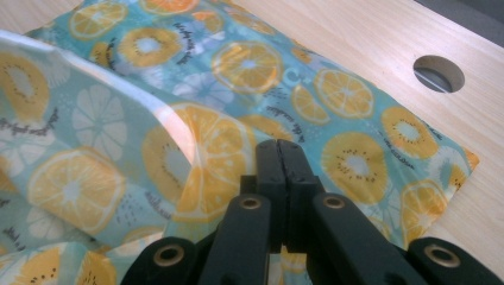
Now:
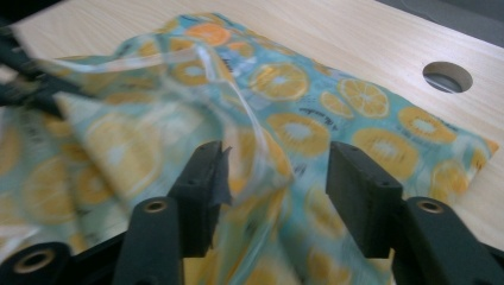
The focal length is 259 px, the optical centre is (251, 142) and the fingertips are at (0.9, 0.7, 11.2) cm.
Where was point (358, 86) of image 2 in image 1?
[340, 79]
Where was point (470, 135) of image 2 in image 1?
[453, 145]
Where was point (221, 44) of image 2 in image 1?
[186, 12]
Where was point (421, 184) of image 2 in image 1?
[392, 208]
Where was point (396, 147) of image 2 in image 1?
[372, 160]
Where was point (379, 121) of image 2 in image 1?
[362, 122]
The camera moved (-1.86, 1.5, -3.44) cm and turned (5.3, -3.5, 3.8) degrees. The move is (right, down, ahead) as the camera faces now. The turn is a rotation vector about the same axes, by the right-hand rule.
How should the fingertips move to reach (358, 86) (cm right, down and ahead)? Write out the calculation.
Same point in image 1: (340, 79)
Lens distortion: small
Without the rotation = (340, 79) rotated by (-5.3, 3.5, -3.8) degrees = (353, 96)
Parallax in y = 96 - 86 = 10 px
Pixels from centre = 96 - 142 = -46 px
Depth = (focal length * move down - pixels from centre * move ahead) / parallax = (259 * 1.5 - (-46) * (-3.44)) / 10 = (388.5 - 158.24) / 10 = 230.26 / 10 = 23.0 cm
Right of the camera = (x - centre x) * depth / focal length = (358 - 251) * 23.0 / 259 = 9.5 cm
Down from the camera = (y - centre y) * depth / focal length = (86 - 142) * 23.0 / 259 = -5.0 cm
Offset = (right, down, depth) - fingertips = (9.5, -5.0, 23.0) - (0.9, 0.7, 11.2) = (8.6, -5.7, 11.8) cm
Between the fingers? no
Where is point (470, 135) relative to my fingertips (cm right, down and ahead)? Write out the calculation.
Same point in image 1: (453, 145)
Lens distortion: small
Without the rotation = (453, 145) rotated by (-5.3, 3.5, -3.8) degrees = (481, 155)
Parallax in y = 155 - 135 = 20 px
Pixels from centre = 155 - 142 = 13 px
Depth = (focal length * move down - pixels from centre * move ahead) / parallax = (259 * 1.5 - 13 * (-3.44)) / 20 = (388.5 - (-44.72)) / 20 = 433.22 / 20 = 21.7 cm
Right of the camera: about 18.5 cm
Down from the camera: about -0.5 cm
Offset = (right, down, depth) - fingertips = (18.5, -0.5, 21.7) - (0.9, 0.7, 11.2) = (17.6, -1.2, 10.5) cm
Between the fingers? no
